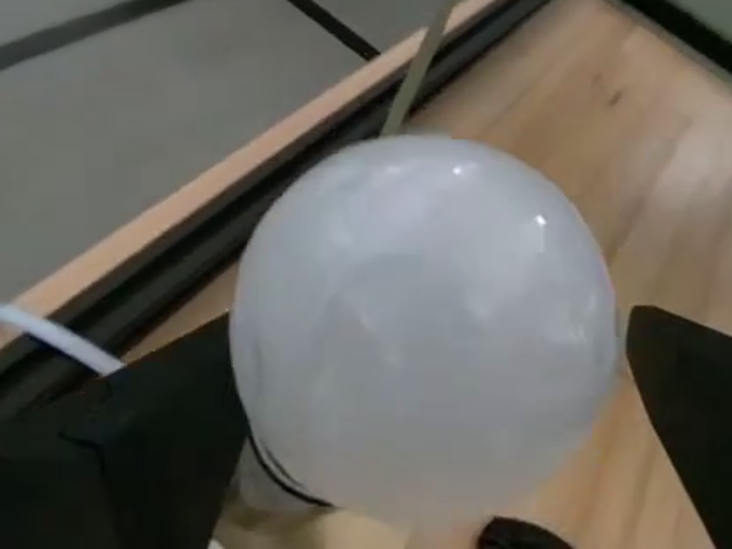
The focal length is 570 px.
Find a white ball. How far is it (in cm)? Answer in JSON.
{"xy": [424, 343], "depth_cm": 7.8}
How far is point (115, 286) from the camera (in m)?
0.19
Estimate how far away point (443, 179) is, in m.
0.09
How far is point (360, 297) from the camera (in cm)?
7.9
